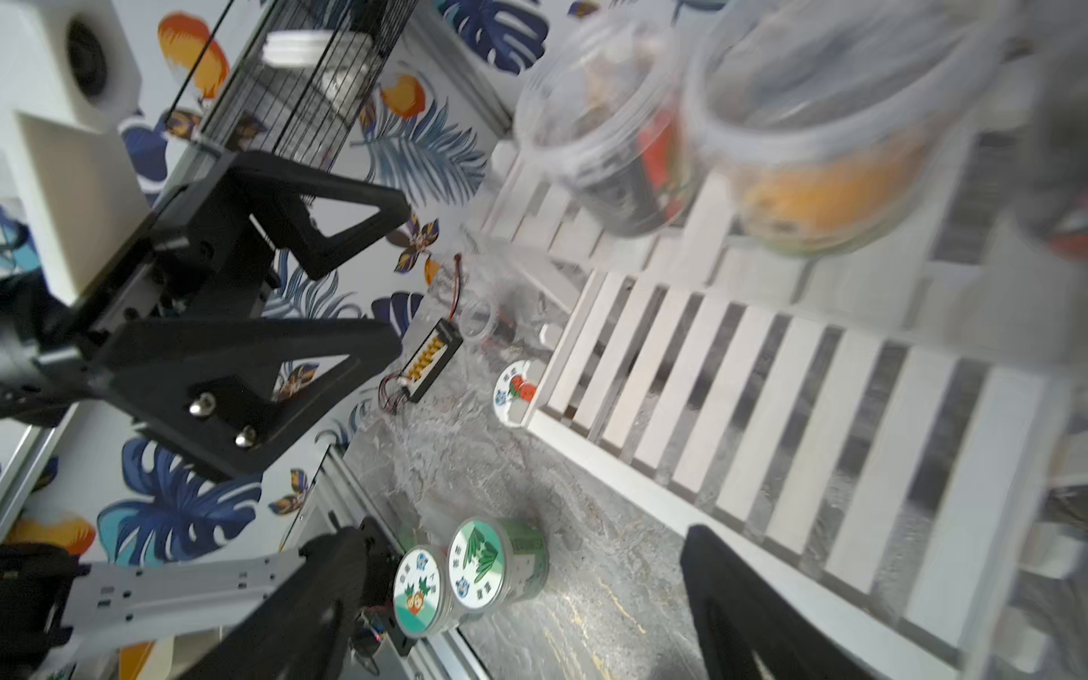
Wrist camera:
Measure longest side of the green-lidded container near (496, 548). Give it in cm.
11.2 cm
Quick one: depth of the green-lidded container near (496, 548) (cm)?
39.4 cm
